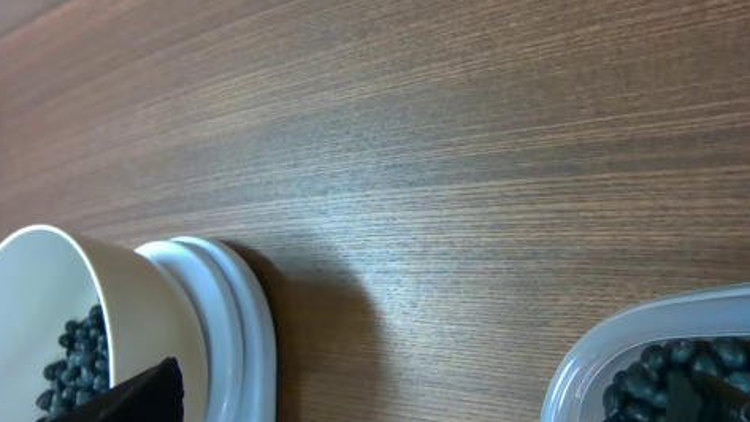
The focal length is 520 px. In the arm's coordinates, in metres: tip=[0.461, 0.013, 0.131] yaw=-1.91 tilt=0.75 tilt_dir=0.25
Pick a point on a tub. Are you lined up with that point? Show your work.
Tub: at (692, 329)
Where the gripper would land if lowered vertically: (587, 339)
Error right in the picture ~ 0.042 m
Error up in the picture ~ 0.010 m
Picture right, in the arm's axes = (cos(yaw), sin(yaw)) = (cos(-1.91), sin(-1.91)) = (-0.333, -0.943)
Picture up, in the arm's axes = (-sin(yaw), cos(yaw)) = (0.943, -0.333)
Move = error right * picture right + error up * picture up = 0.042 * (-0.333, -0.943) + 0.010 * (0.943, -0.333) = (-0.005, -0.043) m
Target = tip + move = (0.461, 0.013) + (-0.005, -0.043) = (0.456, -0.030) m
Length of the move = sqrt((-0.005)**2 + (-0.043)**2) = 0.043 m
Lined up (within 0.02 m)? 0.043 >= 0.02, so no
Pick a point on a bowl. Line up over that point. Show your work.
Bowl: at (10, 319)
Where the gripper would land if lowered vertically: (587, 339)
Error right in the picture ~ -0.322 m
Error up in the picture ~ 0.001 m
Picture right, in the arm's axes = (cos(yaw), sin(yaw)) = (cos(-1.91), sin(-1.91)) = (-0.333, -0.943)
Picture up, in the arm's axes = (-sin(yaw), cos(yaw)) = (0.943, -0.333)
Move = error right * picture right + error up * picture up = -0.322 * (-0.333, -0.943) + 0.001 * (0.943, -0.333) = (0.108, 0.303) m
Target = tip + move = (0.461, 0.013) + (0.108, 0.303) = (0.569, 0.316) m
Length of the move = sqrt(0.108**2 + 0.303**2) = 0.322 m
Already lined up (within 0.02 m)? 0.322 >= 0.02, so no
